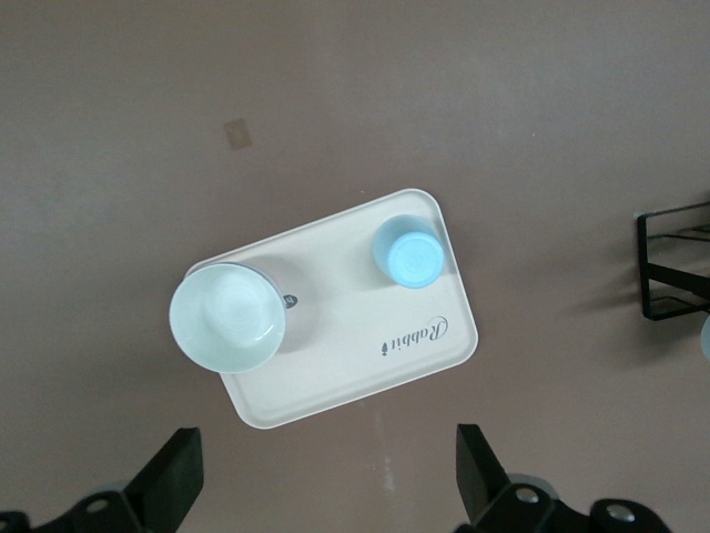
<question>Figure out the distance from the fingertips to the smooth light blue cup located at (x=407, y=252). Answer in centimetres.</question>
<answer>approx 26.3 centimetres</answer>
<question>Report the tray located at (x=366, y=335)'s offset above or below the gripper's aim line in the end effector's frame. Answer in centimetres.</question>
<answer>Go 4.5 centimetres down.</answer>
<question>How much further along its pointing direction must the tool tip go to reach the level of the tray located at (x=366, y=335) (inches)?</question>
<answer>Around 13.7 inches forward.</answer>
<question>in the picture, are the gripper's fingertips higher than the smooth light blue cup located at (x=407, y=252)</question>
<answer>No.</answer>
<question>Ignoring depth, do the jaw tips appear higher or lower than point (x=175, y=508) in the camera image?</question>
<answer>The jaw tips are higher in the camera image.</answer>
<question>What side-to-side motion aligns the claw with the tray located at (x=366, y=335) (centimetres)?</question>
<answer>1.9 centimetres right.</answer>
